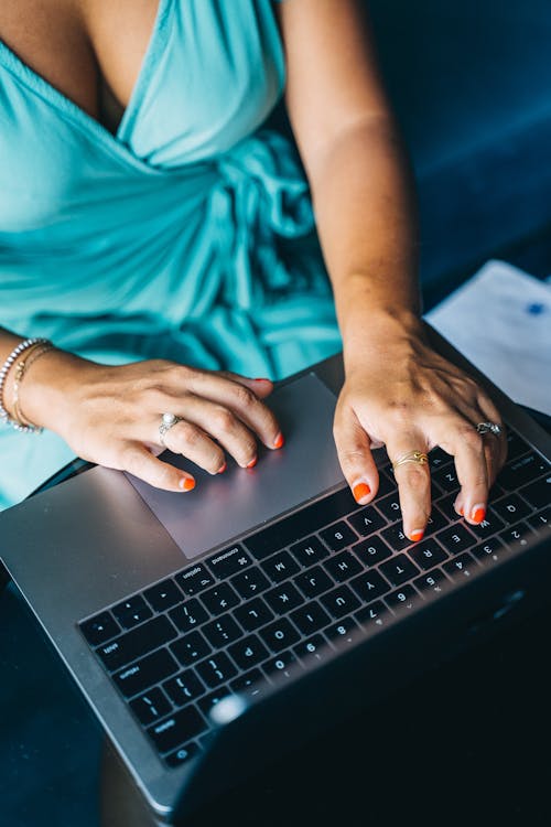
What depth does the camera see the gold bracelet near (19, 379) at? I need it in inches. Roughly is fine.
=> Roughly 32 inches.
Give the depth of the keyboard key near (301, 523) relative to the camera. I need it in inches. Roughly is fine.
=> Maybe 28 inches.
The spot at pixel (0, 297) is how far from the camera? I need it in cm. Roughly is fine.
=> The depth is 87 centimetres.
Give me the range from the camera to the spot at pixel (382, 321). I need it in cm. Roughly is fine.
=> 79 centimetres or so.
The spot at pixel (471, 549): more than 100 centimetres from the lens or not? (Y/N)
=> N
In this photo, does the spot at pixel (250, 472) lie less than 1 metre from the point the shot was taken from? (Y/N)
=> Y
